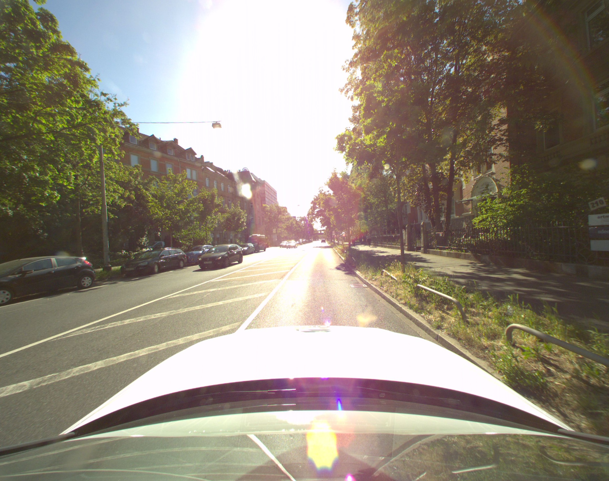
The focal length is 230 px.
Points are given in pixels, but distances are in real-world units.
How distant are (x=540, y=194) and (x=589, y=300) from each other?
6.69m

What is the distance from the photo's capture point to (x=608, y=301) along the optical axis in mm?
3799

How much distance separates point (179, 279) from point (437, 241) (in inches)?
539

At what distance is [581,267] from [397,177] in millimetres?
4890

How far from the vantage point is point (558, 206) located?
25.9 ft

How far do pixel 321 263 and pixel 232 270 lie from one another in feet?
18.0

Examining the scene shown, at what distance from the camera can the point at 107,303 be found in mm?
6303

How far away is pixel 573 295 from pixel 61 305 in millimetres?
12059

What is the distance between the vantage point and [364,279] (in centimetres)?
840

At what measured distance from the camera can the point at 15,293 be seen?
7389mm

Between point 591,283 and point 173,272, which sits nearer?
point 591,283

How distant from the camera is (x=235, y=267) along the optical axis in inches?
553

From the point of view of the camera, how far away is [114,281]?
11326mm

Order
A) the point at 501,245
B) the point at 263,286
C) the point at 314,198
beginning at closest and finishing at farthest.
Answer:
1. the point at 263,286
2. the point at 501,245
3. the point at 314,198

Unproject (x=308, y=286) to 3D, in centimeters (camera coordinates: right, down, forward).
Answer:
(-2, 155, 751)

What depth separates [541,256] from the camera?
266 inches

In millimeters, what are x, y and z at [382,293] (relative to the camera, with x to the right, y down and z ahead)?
(1992, 1466, 6174)

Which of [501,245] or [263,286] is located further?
[501,245]

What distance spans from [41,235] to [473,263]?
79.0ft

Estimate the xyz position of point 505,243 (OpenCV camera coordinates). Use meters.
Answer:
(7.29, 0.16, 8.43)

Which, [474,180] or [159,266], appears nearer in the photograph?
[159,266]

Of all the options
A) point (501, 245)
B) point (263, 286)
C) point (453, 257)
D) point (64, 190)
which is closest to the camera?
point (263, 286)

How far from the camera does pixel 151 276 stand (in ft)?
41.4
